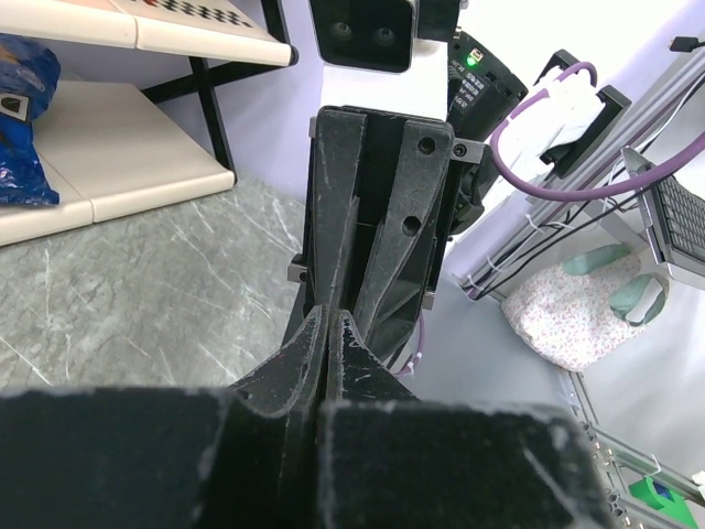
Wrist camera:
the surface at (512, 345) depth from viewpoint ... 81.0 centimetres
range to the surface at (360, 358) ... 9.8 centimetres
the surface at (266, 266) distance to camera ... 59.7 centimetres
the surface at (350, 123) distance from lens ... 17.9 centimetres
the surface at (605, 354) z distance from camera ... 81.4 centimetres
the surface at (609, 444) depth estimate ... 71.5 centimetres
